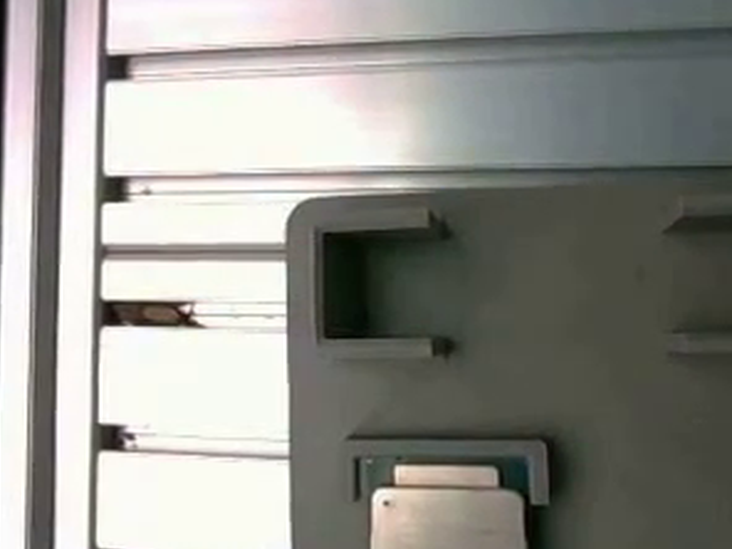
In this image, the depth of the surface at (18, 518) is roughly 30 cm.
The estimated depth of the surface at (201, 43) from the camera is 30 cm.
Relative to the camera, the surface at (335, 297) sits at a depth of 26 cm.
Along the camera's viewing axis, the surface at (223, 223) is 30 cm out.
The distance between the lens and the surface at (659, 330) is 27 cm.
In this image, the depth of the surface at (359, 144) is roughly 29 cm.
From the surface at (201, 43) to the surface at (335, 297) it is 10 cm.
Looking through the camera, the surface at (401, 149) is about 29 cm away.
